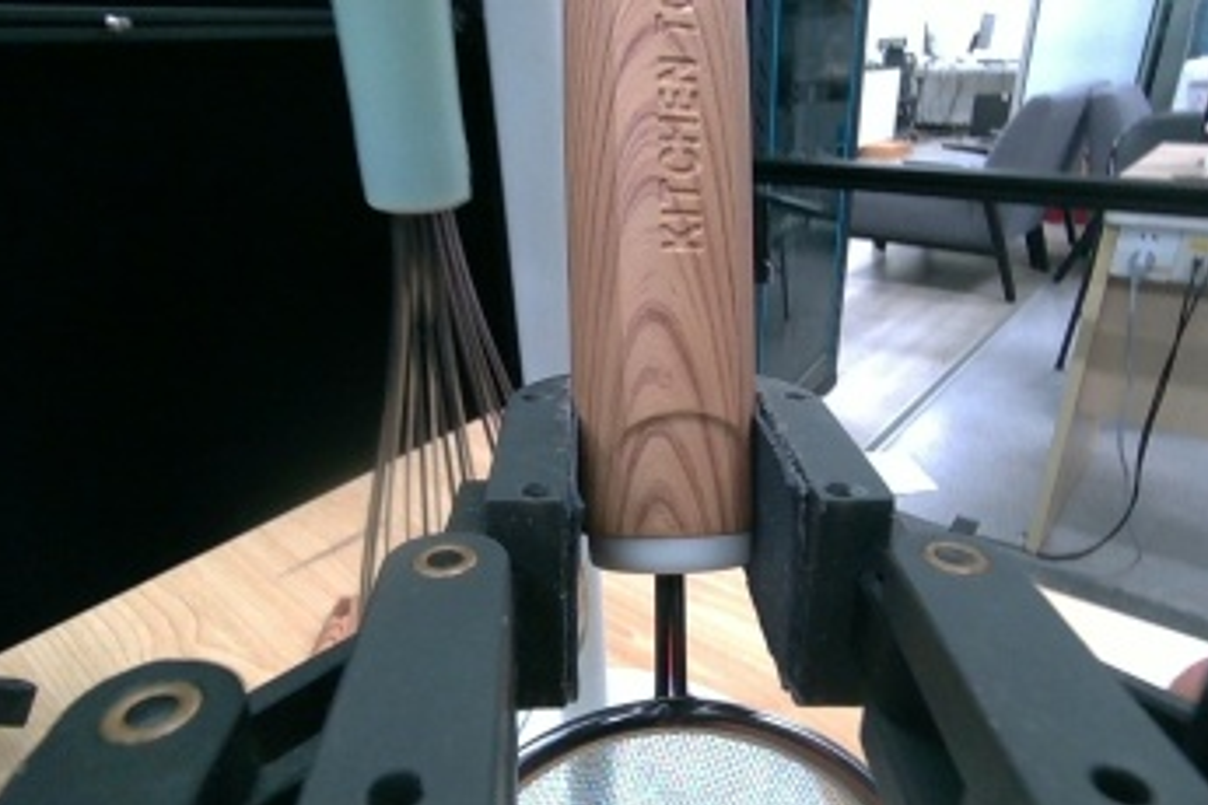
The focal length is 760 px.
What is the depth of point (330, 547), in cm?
55.5
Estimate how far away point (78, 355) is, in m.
1.017
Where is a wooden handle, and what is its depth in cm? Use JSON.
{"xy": [656, 50], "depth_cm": 9.2}
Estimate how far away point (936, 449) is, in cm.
198.7
